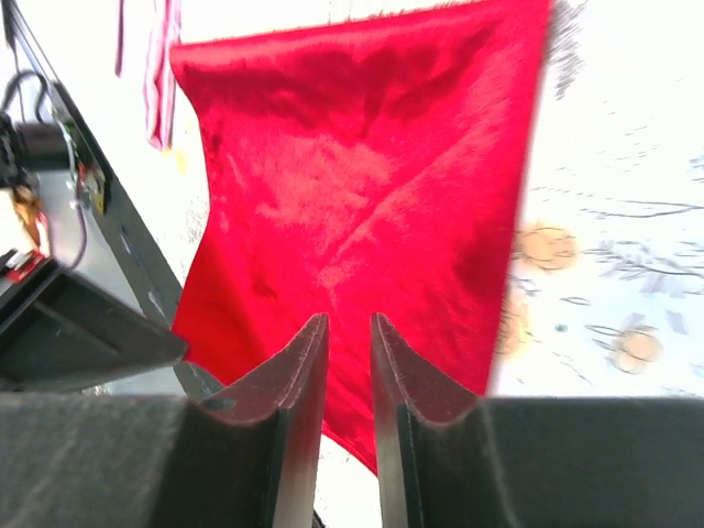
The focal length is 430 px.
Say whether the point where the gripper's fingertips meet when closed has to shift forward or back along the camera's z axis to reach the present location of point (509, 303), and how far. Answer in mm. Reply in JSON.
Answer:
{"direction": "forward", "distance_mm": 26}

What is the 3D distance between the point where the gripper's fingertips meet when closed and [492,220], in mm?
71

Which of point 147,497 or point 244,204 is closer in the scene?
point 147,497

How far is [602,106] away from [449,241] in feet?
0.243

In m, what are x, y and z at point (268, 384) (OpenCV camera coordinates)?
(-0.017, 0.023, 0.086)

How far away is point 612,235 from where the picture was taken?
0.469ft

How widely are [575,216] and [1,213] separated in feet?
3.328

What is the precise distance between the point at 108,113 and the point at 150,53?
0.542 ft

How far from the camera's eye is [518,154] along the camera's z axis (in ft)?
0.511

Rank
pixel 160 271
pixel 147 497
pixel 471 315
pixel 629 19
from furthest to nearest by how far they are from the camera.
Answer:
1. pixel 160 271
2. pixel 471 315
3. pixel 629 19
4. pixel 147 497

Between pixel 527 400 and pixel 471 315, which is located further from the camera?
pixel 471 315

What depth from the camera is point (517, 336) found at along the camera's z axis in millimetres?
176

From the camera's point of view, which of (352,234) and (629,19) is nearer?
(629,19)

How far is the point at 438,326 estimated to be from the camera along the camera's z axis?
0.661 feet

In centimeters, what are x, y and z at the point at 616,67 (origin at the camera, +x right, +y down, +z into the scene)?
(8.1, -6.2, 13.1)

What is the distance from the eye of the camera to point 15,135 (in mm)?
501

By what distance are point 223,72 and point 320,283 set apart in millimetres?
142

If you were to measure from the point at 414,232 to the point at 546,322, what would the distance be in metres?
0.068

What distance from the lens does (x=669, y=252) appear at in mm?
132

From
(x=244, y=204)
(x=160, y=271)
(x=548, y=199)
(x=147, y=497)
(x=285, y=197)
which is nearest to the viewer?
(x=147, y=497)

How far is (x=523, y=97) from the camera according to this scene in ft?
0.489

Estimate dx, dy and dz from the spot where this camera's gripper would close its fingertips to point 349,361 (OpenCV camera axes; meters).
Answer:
(-0.001, 0.035, 0.106)

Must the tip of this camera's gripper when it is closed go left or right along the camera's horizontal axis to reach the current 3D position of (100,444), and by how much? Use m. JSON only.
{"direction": "left", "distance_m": 0.017}

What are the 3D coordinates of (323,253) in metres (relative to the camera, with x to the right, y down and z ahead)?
(-0.016, -0.009, 0.249)

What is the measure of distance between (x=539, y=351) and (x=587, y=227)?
0.053 meters

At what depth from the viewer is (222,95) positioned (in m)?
0.275

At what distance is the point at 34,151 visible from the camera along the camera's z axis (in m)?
0.515
